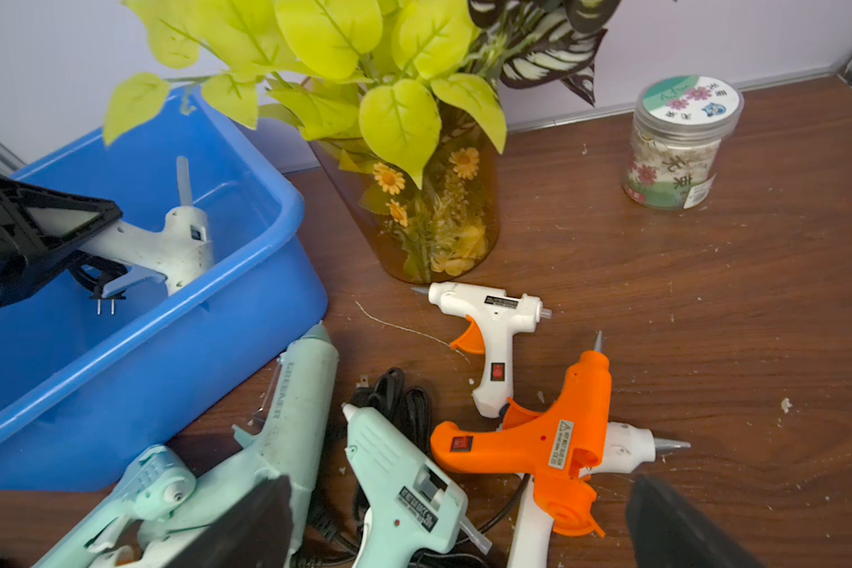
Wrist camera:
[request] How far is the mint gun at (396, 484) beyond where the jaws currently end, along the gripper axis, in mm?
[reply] Around 98 millimeters.
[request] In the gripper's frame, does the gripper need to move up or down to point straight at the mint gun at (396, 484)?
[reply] Down.
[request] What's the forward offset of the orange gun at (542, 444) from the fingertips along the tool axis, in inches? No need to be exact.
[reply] Around 4 inches.
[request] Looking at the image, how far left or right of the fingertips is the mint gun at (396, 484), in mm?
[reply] Left 37 millimeters.
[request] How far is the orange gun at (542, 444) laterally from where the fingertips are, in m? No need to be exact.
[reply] Right 0.05 meters.
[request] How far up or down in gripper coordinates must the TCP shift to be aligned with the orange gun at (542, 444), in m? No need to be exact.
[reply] Down 0.10 meters.
